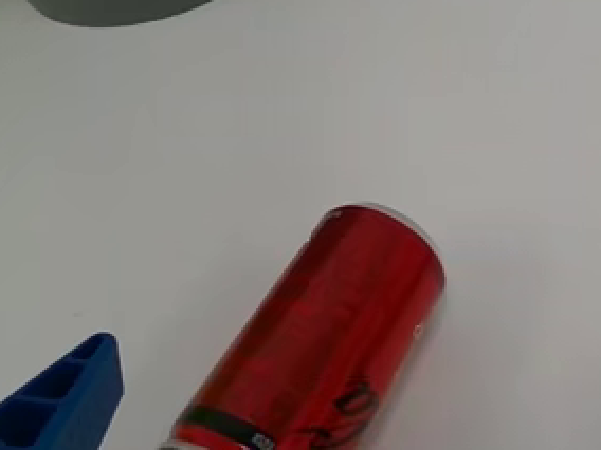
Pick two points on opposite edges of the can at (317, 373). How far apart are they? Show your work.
Real size: about 5.2 cm
Edges: (244, 329), (381, 411)
Size in the image = sqrt((381 - 244)^2 + (411 - 329)^2) = 160 px
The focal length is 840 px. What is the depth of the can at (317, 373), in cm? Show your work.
Depth = focal length * real size / size in the image = 840 * 5.2 / 160 = 27.3 cm
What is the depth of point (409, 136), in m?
0.398
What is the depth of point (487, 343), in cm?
31.1
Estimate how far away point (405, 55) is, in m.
0.444
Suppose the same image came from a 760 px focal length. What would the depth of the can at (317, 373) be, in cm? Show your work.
Depth = focal length * real size / size in the image = 760 * 5.2 / 160 = 24.7 cm
